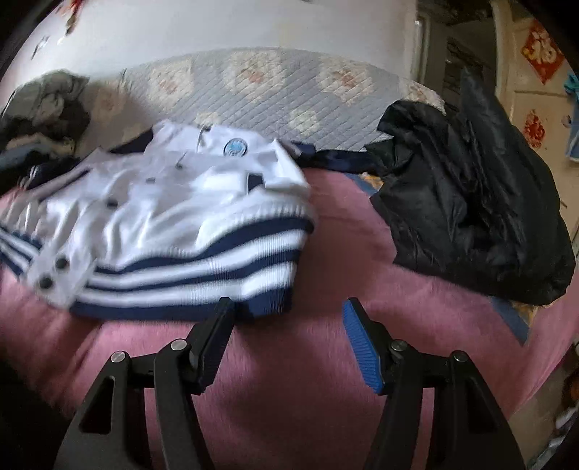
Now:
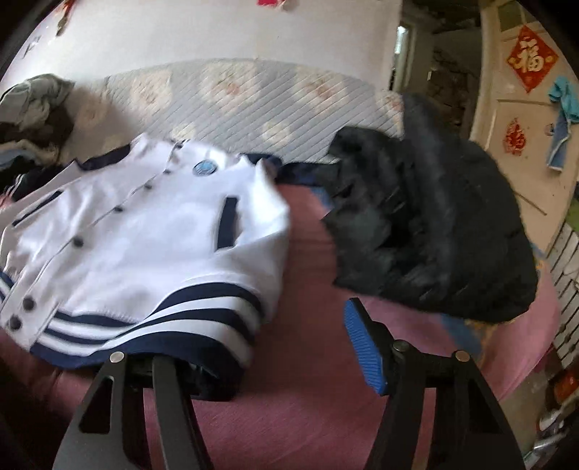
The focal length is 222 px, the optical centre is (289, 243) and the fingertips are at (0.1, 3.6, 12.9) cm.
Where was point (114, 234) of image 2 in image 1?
[148, 201]
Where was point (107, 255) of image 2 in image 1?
[143, 218]
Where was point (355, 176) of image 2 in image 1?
[412, 153]
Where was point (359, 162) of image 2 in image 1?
[419, 137]
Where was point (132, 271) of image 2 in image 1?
[170, 230]
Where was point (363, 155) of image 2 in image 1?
[425, 130]
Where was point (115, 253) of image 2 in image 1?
[150, 216]
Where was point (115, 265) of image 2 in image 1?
[151, 226]
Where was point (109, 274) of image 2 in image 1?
[146, 234]
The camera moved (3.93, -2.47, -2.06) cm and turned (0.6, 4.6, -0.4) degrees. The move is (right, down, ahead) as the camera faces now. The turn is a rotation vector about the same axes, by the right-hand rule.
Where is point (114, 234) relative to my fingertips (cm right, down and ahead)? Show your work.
Same point in image 1: (148, 201)
Lens distortion: too large to triangulate
Depth ≈ 22.0 cm
Right of the camera ≈ -22.7 cm
Down from the camera ≈ -1.1 cm
From the fingertips = (right, down, depth) - fingertips = (-22.7, -1.1, 22.0) - (0.1, 3.6, 12.9) = (-22.8, -4.7, 9.1) cm
Between the fingers? no
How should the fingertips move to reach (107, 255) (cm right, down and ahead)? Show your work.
Same point in image 1: (143, 218)
Lens distortion: too large to triangulate
Depth ≈ 18.9 cm
Right of the camera ≈ -20.8 cm
Down from the camera ≈ 1.4 cm
From the fingertips = (right, down, depth) - fingertips = (-20.8, 1.4, 18.9) - (0.1, 3.6, 12.9) = (-20.9, -2.2, 6.0) cm
Between the fingers? no
